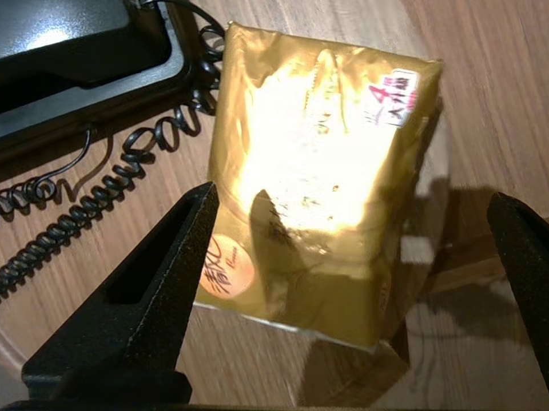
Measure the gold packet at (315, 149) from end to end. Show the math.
Physical size: about 12.6 cm
Endpoints: (283, 326), (336, 42)
Size in the image = sqrt((336 - 283)^2 + (326 - 42)^2) = 289 px
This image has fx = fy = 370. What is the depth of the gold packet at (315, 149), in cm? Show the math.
Distance from the camera = focal length * physical size / size in the image = 370 * 12.6 / 289 = 16.1 cm
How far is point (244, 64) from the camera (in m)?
0.160
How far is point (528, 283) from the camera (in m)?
0.101
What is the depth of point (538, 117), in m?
0.266
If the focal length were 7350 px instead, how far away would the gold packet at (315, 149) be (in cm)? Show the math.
Distance from the camera = focal length * physical size / size in the image = 7350 * 12.6 / 289 = 320.4 cm
